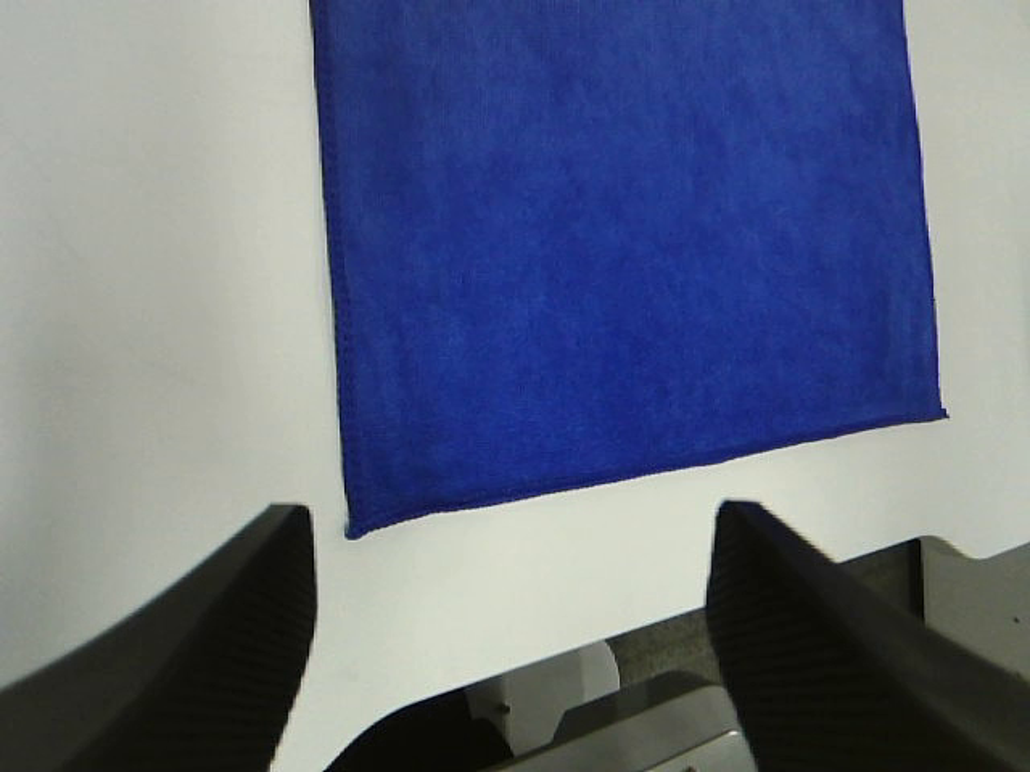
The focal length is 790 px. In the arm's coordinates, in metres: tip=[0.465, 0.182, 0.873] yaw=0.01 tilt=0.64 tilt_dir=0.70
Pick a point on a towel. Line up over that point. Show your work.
Towel: pixel (630, 243)
Where the gripper would land: (274, 462)
Offset right in the image ~ 0.141 m
Offset up in the image ~ 0.082 m
Image right, in the arm's axes = (cos(yaw), sin(yaw)) = (cos(0.01), sin(0.01)) = (1.000, 0.010)
Image up, in the arm's axes = (-sin(yaw), cos(yaw)) = (-0.010, 1.000)
Move = offset right * image right + offset up * image up = 0.141 * (1.000, 0.010) + 0.082 * (-0.010, 1.000) = (0.140, 0.083) m
Goal = tip + move = (0.465, 0.182) + (0.140, 0.083) = (0.605, 0.265) m
Length of the move = sqrt(0.140**2 + 0.083**2) = 0.163 m
Lined up to begin with (within 0.02 m)? 0.163 >= 0.02, so no
